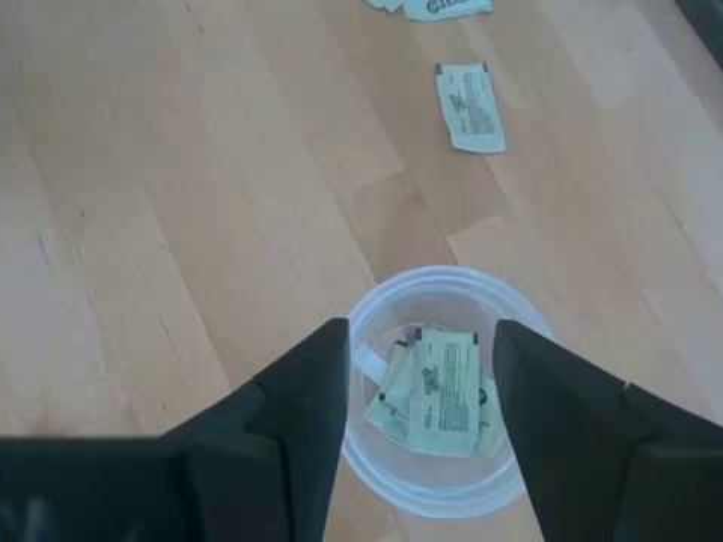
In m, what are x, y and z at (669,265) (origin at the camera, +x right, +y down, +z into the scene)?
(0.187, -0.003, 0.292)

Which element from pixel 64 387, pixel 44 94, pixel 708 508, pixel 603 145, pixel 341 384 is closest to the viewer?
pixel 708 508

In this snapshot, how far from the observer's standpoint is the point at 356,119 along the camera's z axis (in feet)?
0.960

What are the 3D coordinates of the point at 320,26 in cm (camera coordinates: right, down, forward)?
(-2.6, -15.2, 30.5)

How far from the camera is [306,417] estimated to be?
0.223 ft

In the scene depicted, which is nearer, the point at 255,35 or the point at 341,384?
the point at 341,384

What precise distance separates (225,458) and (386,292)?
174 mm

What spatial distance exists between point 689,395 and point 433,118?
22.0 centimetres

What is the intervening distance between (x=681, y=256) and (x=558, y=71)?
14.1 centimetres

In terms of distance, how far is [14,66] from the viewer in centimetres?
27.7

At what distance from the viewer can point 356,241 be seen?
0.275 metres

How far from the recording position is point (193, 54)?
0.291m

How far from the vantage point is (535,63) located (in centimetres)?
31.6

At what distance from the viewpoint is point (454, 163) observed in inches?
11.54

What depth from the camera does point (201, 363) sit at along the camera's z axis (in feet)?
0.821

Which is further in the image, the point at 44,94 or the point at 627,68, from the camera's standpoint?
the point at 627,68

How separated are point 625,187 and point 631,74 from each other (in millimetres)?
84

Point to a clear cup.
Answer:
(437,450)
